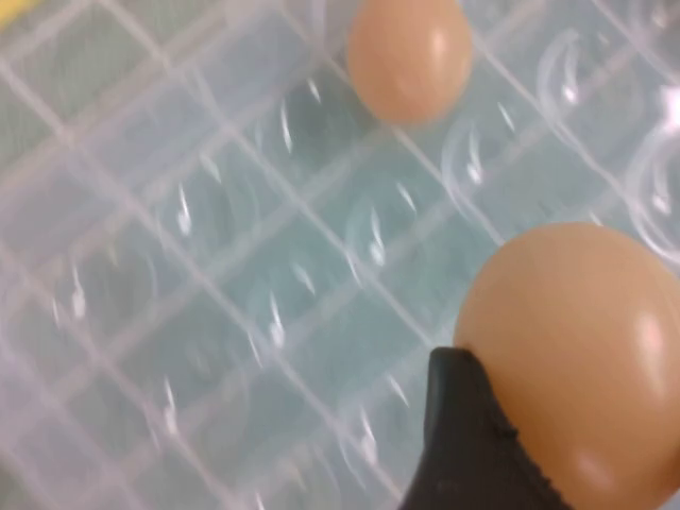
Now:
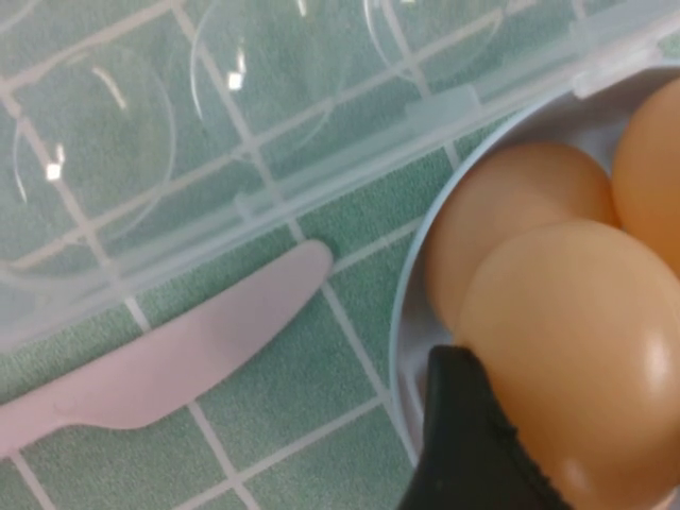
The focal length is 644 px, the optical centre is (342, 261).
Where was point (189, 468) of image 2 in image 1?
out of view
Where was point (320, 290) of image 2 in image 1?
out of view
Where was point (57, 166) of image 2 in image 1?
out of view
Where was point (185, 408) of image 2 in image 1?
out of view
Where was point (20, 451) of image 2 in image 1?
out of view
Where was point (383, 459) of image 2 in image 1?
out of view
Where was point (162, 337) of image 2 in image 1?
out of view
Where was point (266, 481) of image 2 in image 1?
out of view
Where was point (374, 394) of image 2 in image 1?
out of view
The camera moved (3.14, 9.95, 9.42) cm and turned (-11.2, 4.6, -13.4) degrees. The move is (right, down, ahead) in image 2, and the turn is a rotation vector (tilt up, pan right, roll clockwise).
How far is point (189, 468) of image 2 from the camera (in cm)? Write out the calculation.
In image 1: out of view, so can't triangulate
Estimated depth ≈ 18.8 cm
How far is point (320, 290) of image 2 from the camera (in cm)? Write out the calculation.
In image 1: out of view, so can't triangulate
Estimated depth ≈ 18.7 cm
